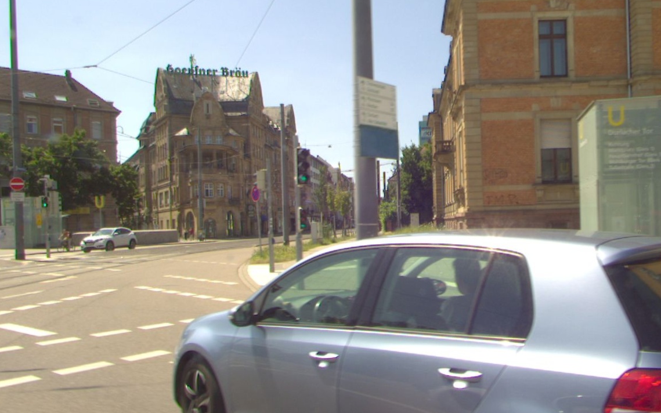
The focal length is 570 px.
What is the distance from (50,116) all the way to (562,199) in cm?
6475

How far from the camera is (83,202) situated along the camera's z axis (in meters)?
66.2

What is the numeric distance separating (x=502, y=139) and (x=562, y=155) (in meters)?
6.06

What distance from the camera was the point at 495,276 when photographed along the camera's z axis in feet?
11.4

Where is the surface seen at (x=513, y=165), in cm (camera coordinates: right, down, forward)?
(769, -167, 2306)

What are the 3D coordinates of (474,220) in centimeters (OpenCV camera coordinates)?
(603, 55, 2315)

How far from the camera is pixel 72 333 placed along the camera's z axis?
8.62 meters

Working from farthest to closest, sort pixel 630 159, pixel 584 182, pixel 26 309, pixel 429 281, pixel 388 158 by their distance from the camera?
pixel 584 182, pixel 630 159, pixel 26 309, pixel 388 158, pixel 429 281

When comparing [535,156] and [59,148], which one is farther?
[59,148]

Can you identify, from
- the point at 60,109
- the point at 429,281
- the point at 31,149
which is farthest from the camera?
the point at 60,109

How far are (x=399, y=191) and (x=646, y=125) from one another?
5389cm

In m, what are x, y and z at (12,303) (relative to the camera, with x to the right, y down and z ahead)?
(-6.14, 1.83, 12.05)

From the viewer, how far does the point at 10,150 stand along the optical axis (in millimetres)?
61467

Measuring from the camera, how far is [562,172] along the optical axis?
27178mm

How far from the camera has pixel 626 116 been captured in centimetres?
1412

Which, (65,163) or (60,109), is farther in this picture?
(60,109)

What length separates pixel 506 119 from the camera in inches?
912

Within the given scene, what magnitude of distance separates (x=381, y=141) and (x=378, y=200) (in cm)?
95

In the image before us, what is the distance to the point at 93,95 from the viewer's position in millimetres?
76063

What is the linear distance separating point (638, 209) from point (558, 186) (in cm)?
866

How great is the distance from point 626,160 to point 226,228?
235ft

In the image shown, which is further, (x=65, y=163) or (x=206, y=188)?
(x=206, y=188)

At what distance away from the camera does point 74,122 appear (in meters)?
72.9
